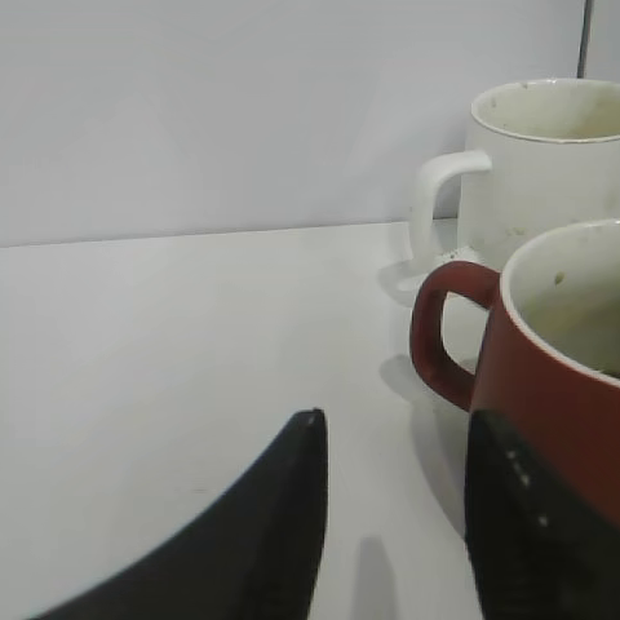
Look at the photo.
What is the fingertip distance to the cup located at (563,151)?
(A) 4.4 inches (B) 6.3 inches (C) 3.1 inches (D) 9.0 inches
(B)
